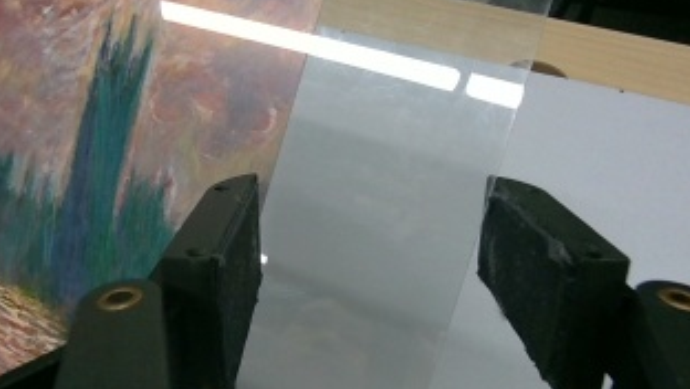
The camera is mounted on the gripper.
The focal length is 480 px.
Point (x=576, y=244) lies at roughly 73 mm from the camera.
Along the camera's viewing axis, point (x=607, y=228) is 267 mm out.
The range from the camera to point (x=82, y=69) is 135 mm.
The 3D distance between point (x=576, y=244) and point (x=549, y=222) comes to 8 mm.
